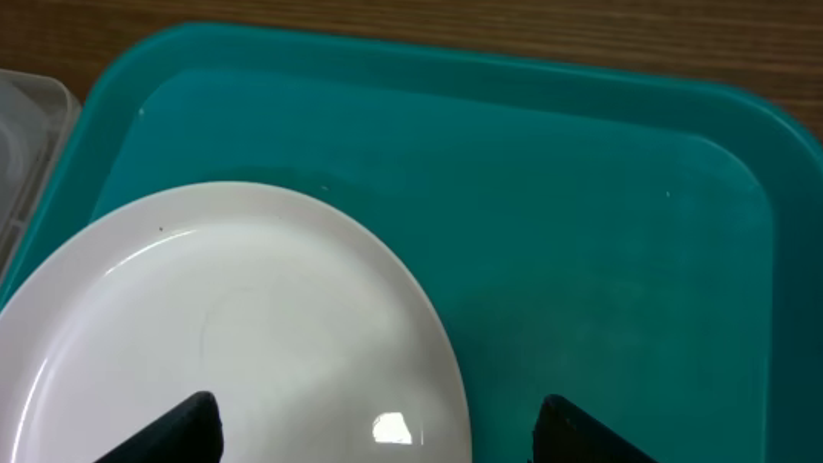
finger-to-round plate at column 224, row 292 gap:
119 millimetres
